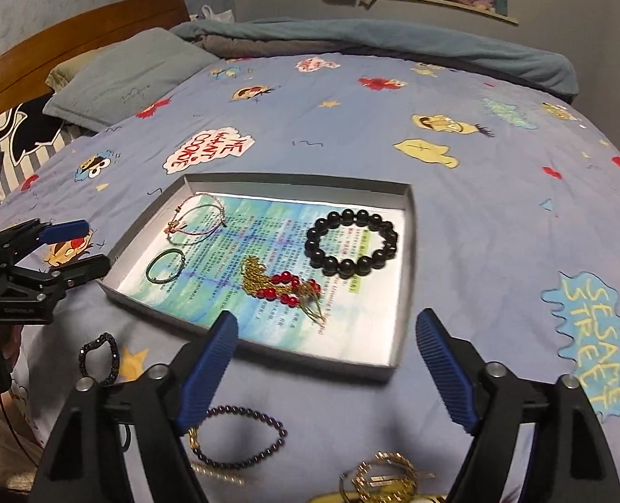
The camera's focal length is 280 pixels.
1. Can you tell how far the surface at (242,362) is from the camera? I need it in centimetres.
19.8 centimetres.
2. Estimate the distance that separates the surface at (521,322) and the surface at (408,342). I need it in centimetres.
10.7 centimetres.
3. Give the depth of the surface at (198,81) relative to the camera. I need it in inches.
29.9 inches.
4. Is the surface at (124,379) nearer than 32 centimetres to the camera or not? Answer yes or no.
Yes.
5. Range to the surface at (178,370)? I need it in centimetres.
7.6 centimetres.
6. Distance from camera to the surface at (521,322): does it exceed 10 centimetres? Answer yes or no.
Yes.
